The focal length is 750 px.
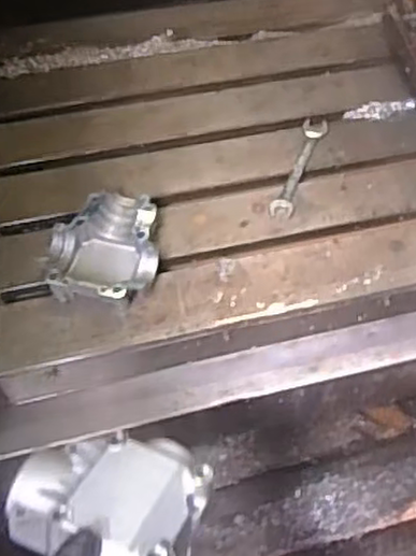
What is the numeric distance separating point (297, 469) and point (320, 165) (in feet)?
1.944

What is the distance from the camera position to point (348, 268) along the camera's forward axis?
971 mm

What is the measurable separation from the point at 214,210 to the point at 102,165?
19.1 cm

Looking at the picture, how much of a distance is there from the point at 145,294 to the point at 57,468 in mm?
319

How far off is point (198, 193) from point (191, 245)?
8.8cm

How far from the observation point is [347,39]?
1.171 metres

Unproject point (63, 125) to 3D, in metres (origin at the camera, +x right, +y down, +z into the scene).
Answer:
(-0.212, -0.226, 1.118)

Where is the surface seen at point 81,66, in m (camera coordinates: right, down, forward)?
(-0.201, -0.335, 1.182)

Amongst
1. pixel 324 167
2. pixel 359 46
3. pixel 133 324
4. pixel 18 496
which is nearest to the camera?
pixel 18 496

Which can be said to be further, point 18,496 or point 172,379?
point 172,379

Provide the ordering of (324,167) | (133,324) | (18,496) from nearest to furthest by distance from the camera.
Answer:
1. (18,496)
2. (133,324)
3. (324,167)

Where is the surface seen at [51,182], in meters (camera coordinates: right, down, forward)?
(-0.218, -0.135, 1.072)

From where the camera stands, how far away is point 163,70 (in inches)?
45.77

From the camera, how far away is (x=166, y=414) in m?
0.969

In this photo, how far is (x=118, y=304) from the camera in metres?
0.954

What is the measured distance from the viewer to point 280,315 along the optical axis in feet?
3.128

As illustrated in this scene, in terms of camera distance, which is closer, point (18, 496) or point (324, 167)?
point (18, 496)

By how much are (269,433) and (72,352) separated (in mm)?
626

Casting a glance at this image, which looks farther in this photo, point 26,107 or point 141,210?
point 26,107

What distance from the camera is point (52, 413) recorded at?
3.140ft

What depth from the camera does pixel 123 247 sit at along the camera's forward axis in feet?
3.240

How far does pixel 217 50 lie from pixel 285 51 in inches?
4.34

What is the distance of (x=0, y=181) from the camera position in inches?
42.43
